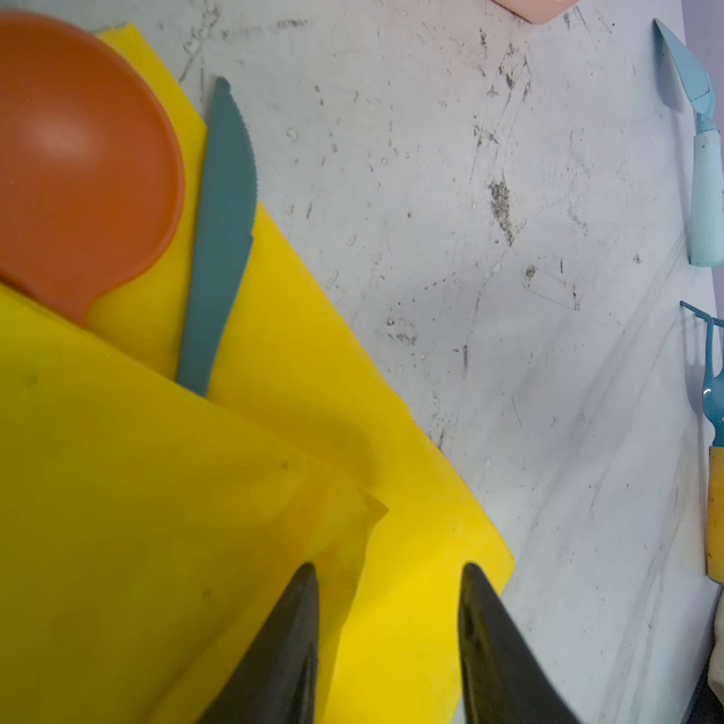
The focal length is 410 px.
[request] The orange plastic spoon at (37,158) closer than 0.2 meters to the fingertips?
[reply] yes
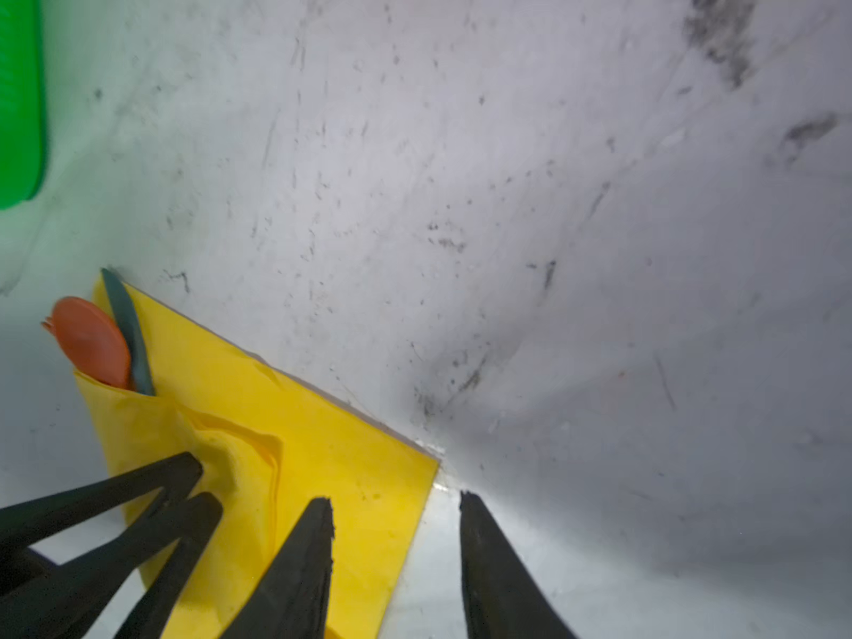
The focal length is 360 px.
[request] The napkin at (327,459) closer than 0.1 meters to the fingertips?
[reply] yes
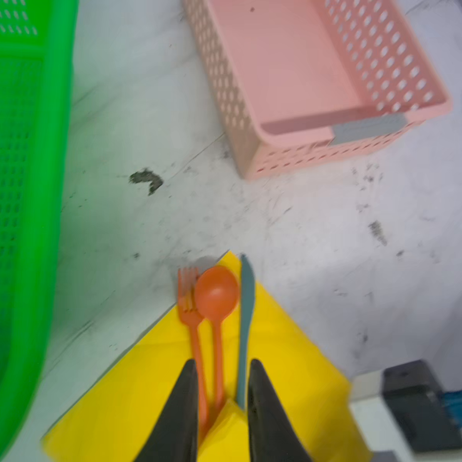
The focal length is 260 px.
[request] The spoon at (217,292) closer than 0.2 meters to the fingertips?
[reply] yes
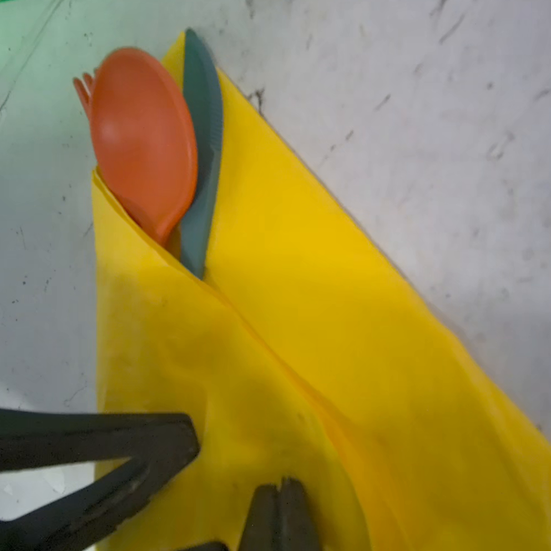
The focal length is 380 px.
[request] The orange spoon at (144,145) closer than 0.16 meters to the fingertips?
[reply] yes
